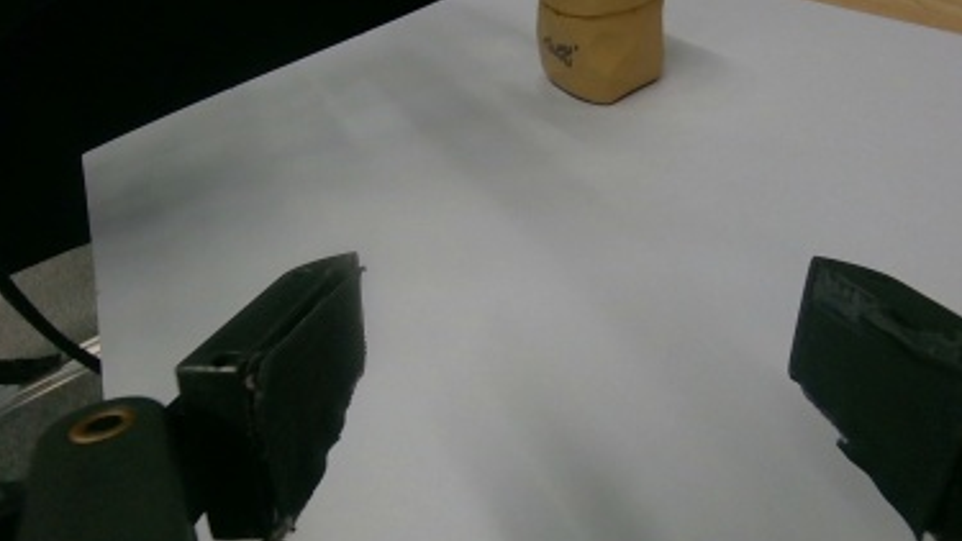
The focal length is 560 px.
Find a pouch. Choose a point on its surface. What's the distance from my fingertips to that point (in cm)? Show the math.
Where the fingertips would meet: pixel (566, 293), depth ≈ 11.2 cm
Pouch: pixel (599, 24), depth ≈ 31.8 cm
Ahead = object depth − fingertip depth = 31.8 − 11.2 = 20.6 cm
Right of the fingertips ≈ 3.5 cm
Down from the fingertips ≈ -14.2 cm
Straight-line distance = √(ahead² + right² + down²) = √(20.6² + 3.5² + (-14.2)²) = 25.3 cm
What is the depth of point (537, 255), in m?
0.272
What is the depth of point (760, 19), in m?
0.393
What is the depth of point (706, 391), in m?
0.206
